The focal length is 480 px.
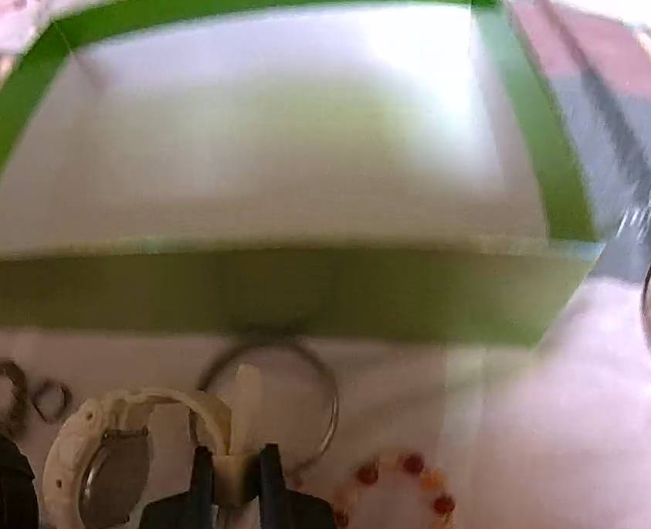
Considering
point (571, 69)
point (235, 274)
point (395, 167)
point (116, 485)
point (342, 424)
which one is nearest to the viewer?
point (116, 485)

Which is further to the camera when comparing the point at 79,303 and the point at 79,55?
the point at 79,55

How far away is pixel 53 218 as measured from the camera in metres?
0.25

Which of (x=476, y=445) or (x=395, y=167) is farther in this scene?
(x=395, y=167)

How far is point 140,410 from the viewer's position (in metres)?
0.12

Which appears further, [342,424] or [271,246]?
[342,424]

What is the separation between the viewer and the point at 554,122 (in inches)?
6.14

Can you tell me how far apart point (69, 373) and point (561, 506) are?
224mm

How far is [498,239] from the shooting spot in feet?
0.70

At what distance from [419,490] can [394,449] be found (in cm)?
1.9

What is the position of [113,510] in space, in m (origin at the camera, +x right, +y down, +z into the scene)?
(-0.058, 0.068, 0.110)

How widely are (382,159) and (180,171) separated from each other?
11.1cm

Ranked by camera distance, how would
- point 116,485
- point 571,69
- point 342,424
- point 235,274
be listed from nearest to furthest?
1. point 116,485
2. point 235,274
3. point 342,424
4. point 571,69

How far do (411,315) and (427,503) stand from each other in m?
0.07

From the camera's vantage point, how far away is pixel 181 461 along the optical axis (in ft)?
0.56

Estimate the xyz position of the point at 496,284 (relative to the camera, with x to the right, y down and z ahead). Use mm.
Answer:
(55, 5, 146)

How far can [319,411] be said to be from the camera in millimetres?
180

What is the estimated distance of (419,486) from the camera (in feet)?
0.53

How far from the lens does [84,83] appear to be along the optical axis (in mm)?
305

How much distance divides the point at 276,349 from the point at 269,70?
7.68 inches

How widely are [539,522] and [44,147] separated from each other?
336 millimetres

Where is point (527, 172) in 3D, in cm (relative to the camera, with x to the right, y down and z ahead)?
(8.9, -4.2, 19.4)

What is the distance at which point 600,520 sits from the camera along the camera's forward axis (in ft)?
0.48
